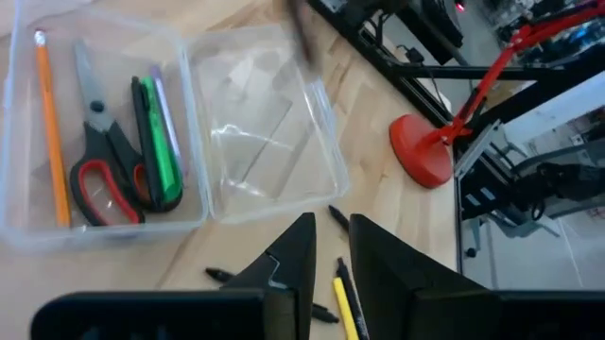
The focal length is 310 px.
Trading the positions of the orange pencil near [52, 132] and the green pen near [163, 142], which of them, the green pen near [163, 142] or the orange pencil near [52, 132], moves to the right?
Options: the green pen | the orange pencil
Answer: the orange pencil
Which side of the green pen near [163, 142], left or right, should a spoon go if it must sit between the green pen near [163, 142] and the orange pencil near [52, 132] in the picture?
Options: left | right
Answer: left
